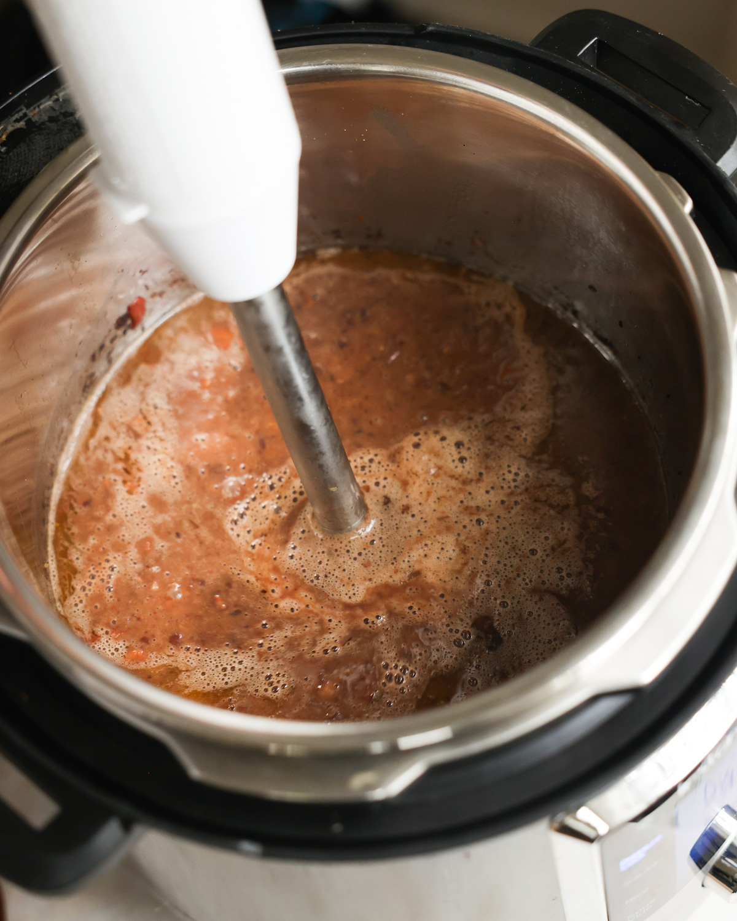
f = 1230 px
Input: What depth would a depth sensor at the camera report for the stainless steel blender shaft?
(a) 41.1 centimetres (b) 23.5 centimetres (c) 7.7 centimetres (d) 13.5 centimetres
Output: a
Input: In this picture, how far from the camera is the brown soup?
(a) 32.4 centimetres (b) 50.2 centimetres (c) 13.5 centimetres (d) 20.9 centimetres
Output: b
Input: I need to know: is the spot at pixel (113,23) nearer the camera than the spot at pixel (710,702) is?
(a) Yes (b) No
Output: a
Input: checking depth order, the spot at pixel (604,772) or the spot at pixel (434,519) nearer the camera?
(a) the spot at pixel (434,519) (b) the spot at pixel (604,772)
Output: b
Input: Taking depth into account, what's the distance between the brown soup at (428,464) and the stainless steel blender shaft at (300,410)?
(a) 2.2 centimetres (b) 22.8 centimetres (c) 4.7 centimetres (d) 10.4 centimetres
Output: d
